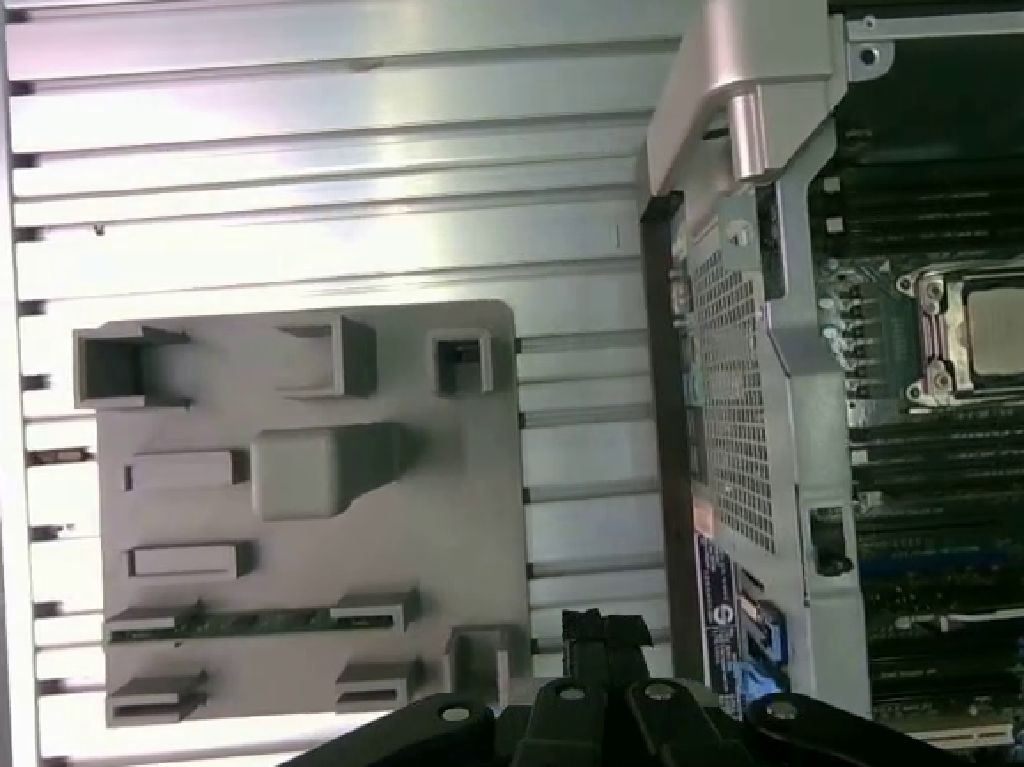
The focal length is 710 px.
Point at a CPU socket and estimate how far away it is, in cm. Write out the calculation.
Position in the image: (1000, 321)
Opposite edges: (993, 260), (1004, 400)
Size in pixels = sqrt((1004 - 993)^2 + (400 - 260)^2) = 140 px
Actual size: about 7.2 cm
Distance = focal length * actual size / size in pixels = 710 * 7.2 / 140 = 36.5 cm
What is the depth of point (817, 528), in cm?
20.5
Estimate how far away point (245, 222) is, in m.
0.374
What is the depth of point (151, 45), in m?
0.377
